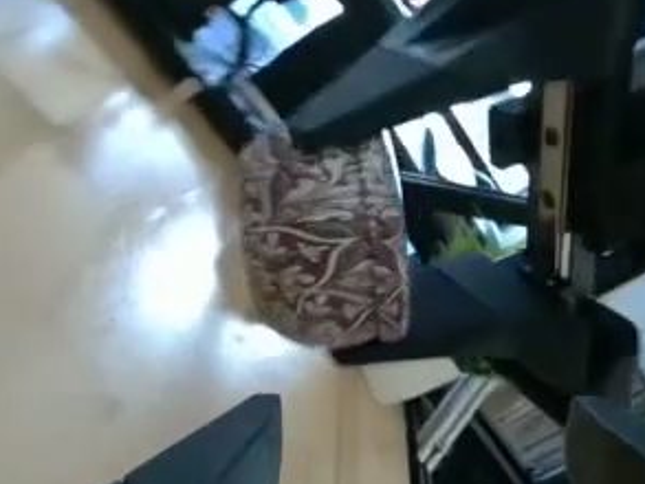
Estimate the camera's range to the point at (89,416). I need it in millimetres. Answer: Approx. 265 millimetres
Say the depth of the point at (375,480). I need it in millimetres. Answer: Approx. 462 millimetres
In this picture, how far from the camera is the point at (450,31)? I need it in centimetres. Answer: Approx. 18.5 centimetres
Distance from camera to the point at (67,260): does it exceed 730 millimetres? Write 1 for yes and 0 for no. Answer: 0
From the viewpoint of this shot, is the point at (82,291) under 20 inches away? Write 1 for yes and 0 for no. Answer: 1
